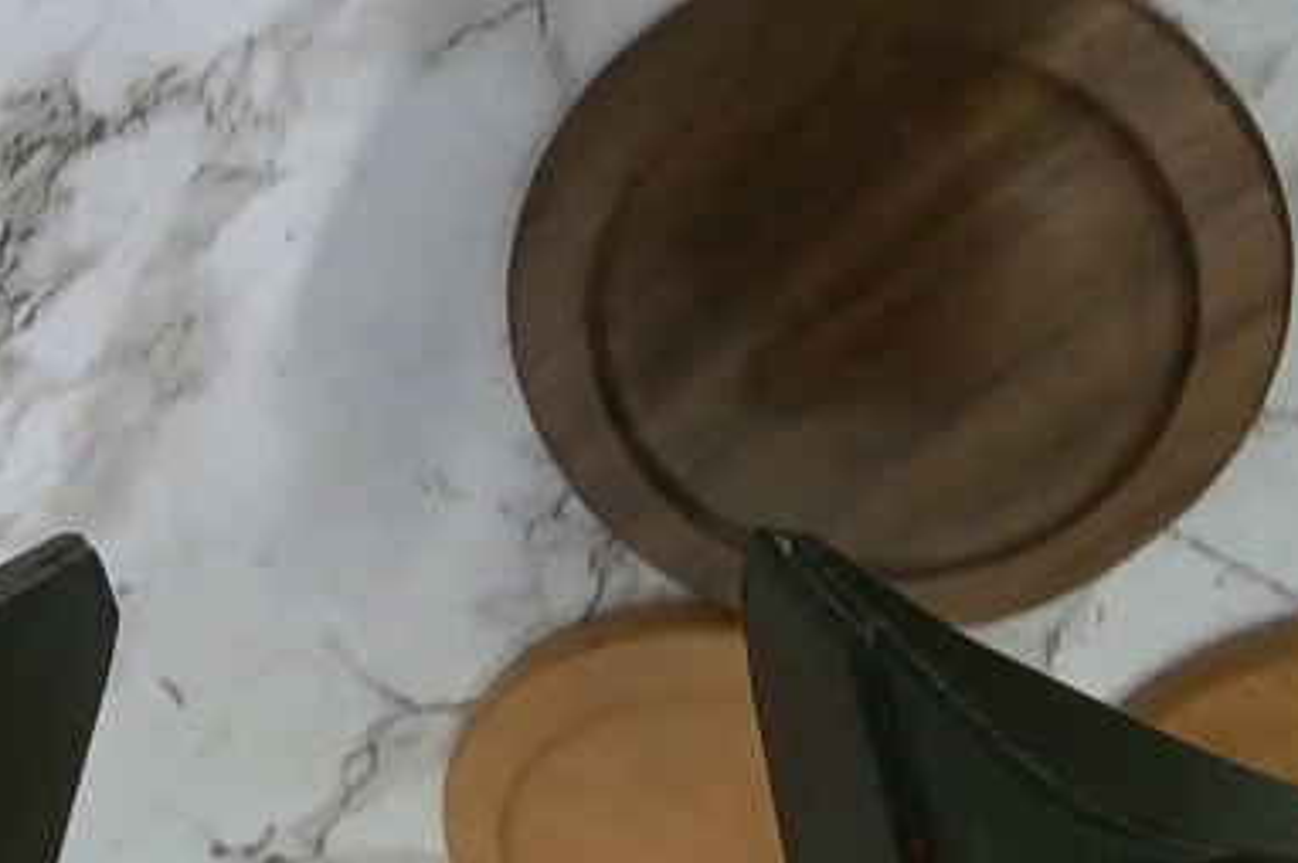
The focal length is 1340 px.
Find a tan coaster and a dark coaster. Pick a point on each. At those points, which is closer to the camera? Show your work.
Tan coaster: at (630, 820), depth ≈ 20.3 cm
Dark coaster: at (902, 259), depth ≈ 15.4 cm
Comparison: 15.4 < 20.3
Answer: dark coaster
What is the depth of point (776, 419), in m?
0.167
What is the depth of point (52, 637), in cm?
13.0
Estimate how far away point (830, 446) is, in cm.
16.7
